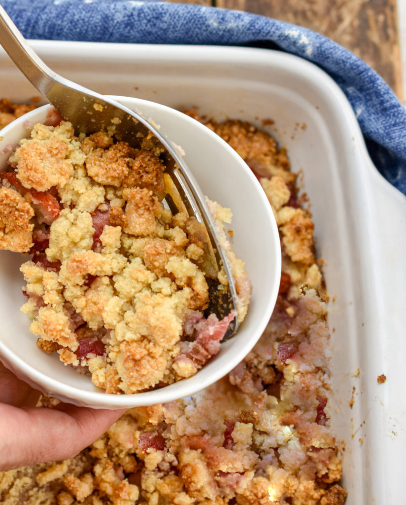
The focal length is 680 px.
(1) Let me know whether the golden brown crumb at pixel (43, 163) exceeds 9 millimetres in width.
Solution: Yes.
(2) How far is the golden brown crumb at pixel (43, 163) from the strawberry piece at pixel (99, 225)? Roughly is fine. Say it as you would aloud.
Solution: Thirty-six millimetres.
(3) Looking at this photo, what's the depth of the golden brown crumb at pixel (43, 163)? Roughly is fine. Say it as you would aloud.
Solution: Two hundred ninety-three millimetres.
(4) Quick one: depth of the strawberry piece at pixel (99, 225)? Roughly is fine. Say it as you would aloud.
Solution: Three hundred five millimetres.
